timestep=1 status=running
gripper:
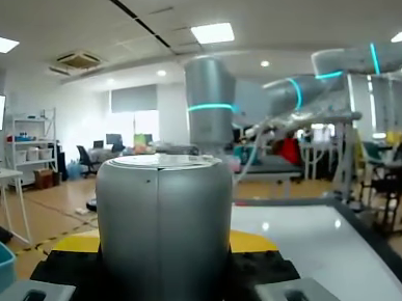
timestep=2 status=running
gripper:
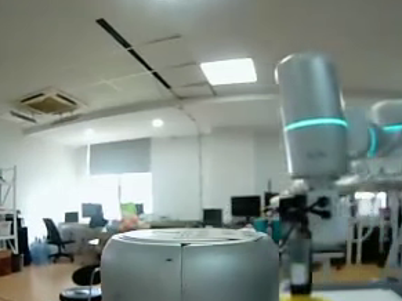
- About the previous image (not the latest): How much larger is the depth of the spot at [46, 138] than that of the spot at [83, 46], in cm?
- About 103 cm.
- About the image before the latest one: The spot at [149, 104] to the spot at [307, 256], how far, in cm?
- Just about 515 cm.
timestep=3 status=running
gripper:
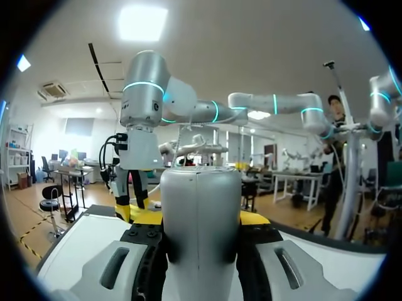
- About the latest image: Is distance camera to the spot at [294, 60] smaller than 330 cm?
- yes
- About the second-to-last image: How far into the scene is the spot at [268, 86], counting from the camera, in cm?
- 389 cm or so.
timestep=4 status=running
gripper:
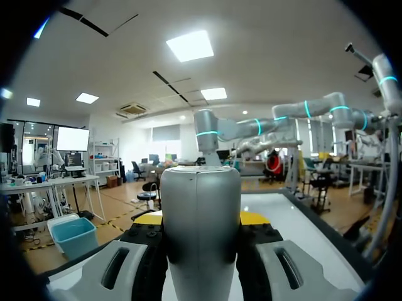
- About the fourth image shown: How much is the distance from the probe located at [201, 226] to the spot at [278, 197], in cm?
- Roughly 73 cm.
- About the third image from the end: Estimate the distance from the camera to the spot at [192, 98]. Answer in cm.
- About 427 cm.
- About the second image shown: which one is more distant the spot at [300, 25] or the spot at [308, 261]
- The spot at [300, 25] lies farther out.
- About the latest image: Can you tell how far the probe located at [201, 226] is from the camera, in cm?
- 7 cm.
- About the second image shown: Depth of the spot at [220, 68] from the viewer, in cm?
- Close to 340 cm.
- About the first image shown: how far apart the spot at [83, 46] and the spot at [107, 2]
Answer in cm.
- Roughly 138 cm in a straight line.
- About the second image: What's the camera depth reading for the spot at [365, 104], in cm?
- Roughly 386 cm.
